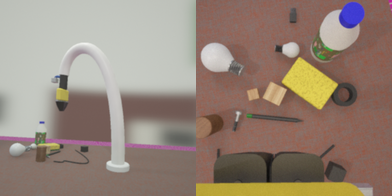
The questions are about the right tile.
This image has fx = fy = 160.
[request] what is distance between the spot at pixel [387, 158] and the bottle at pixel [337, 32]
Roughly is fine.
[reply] Approximately 30 cm
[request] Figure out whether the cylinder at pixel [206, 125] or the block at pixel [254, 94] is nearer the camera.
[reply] The cylinder
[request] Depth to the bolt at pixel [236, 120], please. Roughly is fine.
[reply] Approximately 34 cm
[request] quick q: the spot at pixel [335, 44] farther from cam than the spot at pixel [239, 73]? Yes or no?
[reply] No
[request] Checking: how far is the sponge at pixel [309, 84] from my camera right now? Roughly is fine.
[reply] Approximately 34 cm
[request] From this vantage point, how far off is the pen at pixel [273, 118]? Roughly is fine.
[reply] Approximately 35 cm
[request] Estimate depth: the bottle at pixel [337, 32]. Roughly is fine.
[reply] Approximately 24 cm
